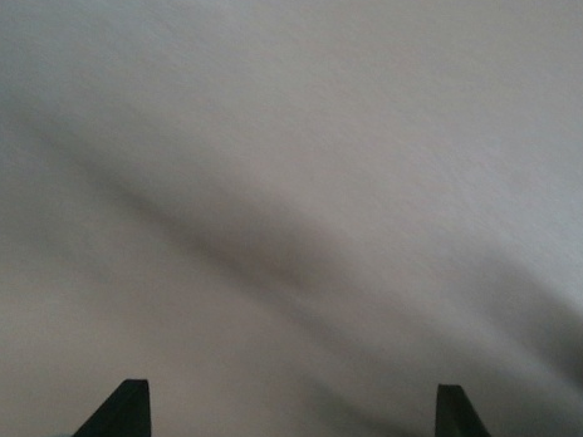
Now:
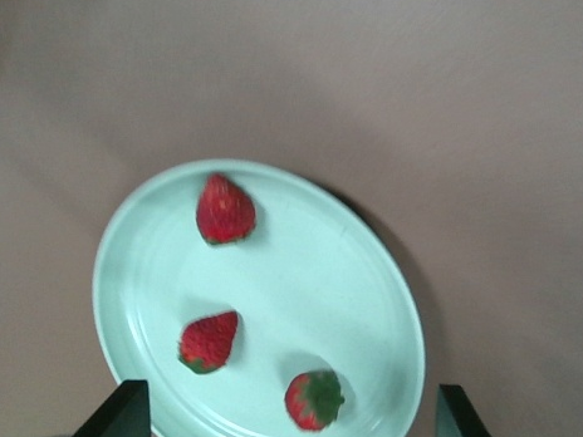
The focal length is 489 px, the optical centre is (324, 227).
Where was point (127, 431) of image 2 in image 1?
on the gripper
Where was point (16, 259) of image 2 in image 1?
out of view
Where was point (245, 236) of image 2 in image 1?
out of view
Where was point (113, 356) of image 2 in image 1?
out of view
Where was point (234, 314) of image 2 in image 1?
out of view
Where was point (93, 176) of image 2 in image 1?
out of view
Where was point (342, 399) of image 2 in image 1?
out of view
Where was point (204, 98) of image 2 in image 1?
out of view
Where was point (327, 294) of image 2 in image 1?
out of view
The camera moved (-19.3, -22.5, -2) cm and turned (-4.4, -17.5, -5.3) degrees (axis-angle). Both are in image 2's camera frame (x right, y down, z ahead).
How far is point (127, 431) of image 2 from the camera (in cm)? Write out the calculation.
Match in image 1: it moves with the camera, so can't triangulate
Estimated depth ≈ 13.4 cm
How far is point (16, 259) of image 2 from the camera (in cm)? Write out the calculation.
Match in image 1: out of view, so can't triangulate
Estimated depth ≈ 34.2 cm
